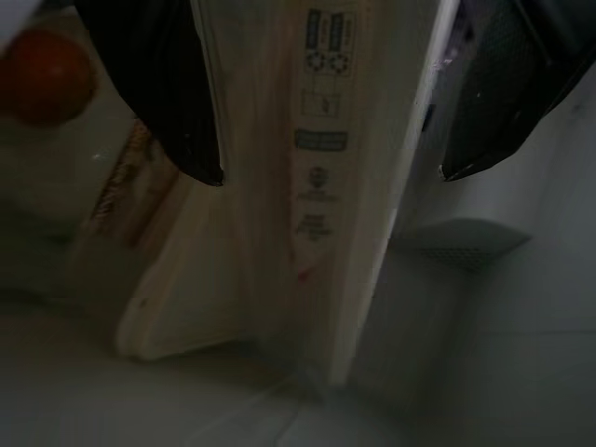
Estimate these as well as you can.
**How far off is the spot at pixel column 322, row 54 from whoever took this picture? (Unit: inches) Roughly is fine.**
4in.

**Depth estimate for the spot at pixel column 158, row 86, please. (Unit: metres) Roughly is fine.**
0.07m.

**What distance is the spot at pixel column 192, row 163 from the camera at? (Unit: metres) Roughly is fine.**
0.08m.

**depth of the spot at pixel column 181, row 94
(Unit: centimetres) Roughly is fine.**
8cm.

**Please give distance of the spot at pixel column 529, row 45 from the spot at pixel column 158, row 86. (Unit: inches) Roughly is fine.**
3in.

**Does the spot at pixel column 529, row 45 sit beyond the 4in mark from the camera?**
No.

